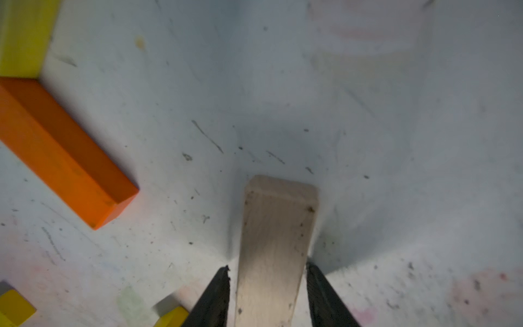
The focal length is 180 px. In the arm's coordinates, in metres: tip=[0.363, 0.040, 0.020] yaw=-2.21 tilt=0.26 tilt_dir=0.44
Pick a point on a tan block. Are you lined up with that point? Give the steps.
Tan block: at (275, 240)
Where the gripper would land: (265, 274)
Gap right in the picture: about 0.006 m
Gap up in the picture: about 0.028 m
Picture right, in the arm's axes = (cos(yaw), sin(yaw)) = (cos(-2.21), sin(-2.21)) = (-0.597, -0.803)
Picture up, in the arm's axes = (-sin(yaw), cos(yaw)) = (0.803, -0.597)
Move = gap right * picture right + gap up * picture up = 0.006 * (-0.597, -0.803) + 0.028 * (0.803, -0.597) = (0.019, -0.022) m
Goal = tip + move = (0.363, 0.040) + (0.019, -0.022) = (0.382, 0.018) m
Distance to move = sqrt(0.019^2 + (-0.022)^2) = 0.029 m
Lined up (within 0.02 m)? 0.029 >= 0.02, so no
